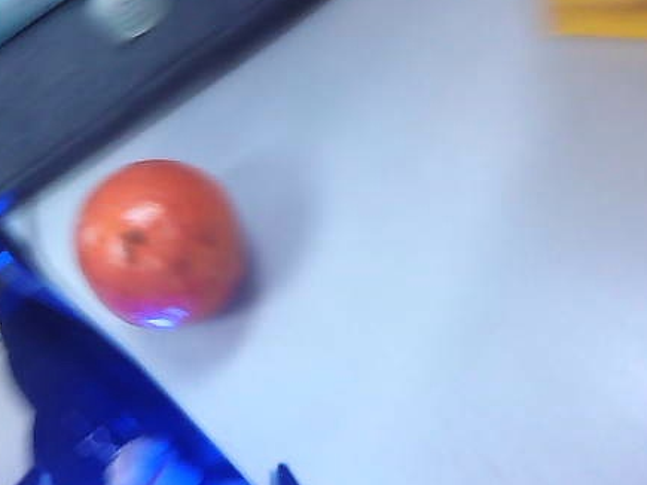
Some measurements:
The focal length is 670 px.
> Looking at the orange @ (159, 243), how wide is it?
0.073 meters
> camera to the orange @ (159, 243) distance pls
0.282 meters
